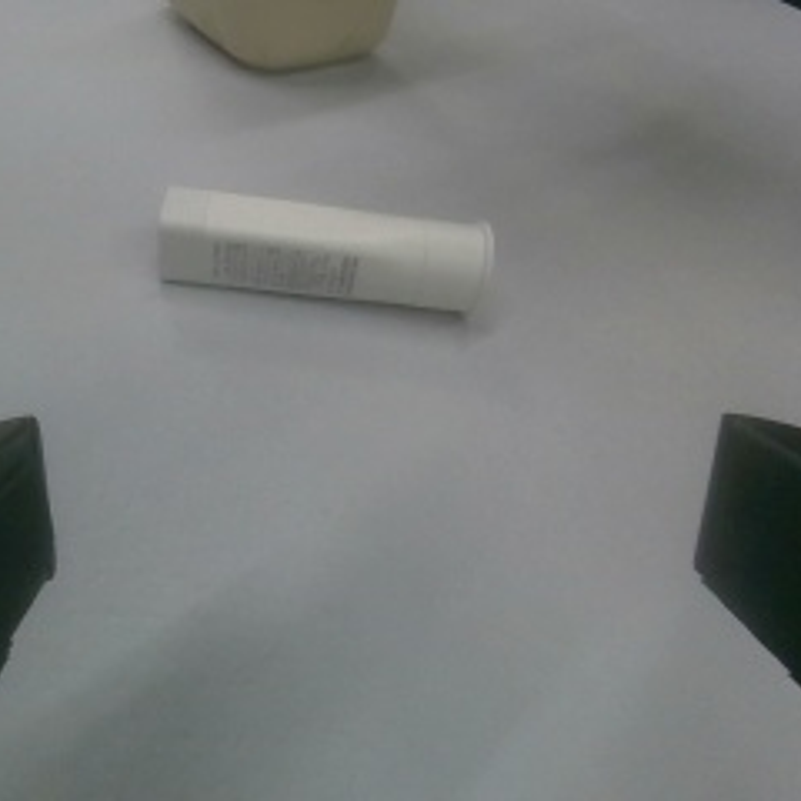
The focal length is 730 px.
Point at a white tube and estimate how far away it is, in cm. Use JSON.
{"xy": [248, 241], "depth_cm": 18.9}
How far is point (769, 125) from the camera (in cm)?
34.7
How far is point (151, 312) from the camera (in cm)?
19.1
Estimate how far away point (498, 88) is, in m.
0.32
